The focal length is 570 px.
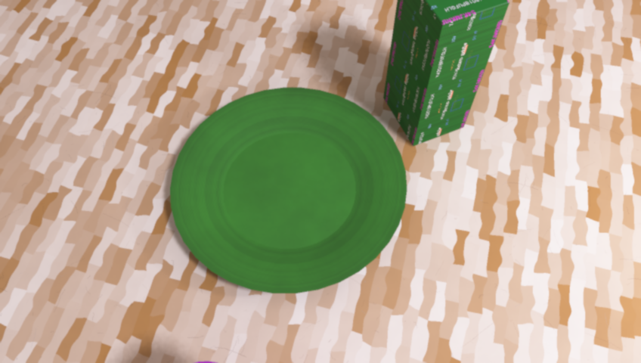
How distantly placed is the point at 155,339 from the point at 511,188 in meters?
0.391

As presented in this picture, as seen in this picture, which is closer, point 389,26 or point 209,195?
point 209,195

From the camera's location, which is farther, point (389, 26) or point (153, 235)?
point (389, 26)

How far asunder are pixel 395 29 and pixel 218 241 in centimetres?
27.5

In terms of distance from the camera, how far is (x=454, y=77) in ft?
1.798

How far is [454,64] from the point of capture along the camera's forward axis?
529mm

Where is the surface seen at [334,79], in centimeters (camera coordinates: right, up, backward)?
(1.7, 12.2, -68.1)

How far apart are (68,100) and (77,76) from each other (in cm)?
3.7

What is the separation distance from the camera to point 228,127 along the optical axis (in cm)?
63.1

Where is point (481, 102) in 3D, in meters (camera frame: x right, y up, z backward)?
(0.188, 0.092, -0.663)

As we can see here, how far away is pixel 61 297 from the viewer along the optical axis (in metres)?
0.548

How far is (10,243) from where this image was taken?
1.894 ft

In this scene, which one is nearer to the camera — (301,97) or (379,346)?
(379,346)

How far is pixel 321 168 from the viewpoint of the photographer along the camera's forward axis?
0.615 metres

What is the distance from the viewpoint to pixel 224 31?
2.367ft

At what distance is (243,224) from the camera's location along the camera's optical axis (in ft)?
1.909

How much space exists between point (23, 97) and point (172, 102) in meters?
0.179

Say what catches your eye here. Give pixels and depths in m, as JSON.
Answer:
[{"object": "box", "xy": [438, 62], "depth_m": 0.516}, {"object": "plate", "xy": [288, 190], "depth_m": 0.601}]
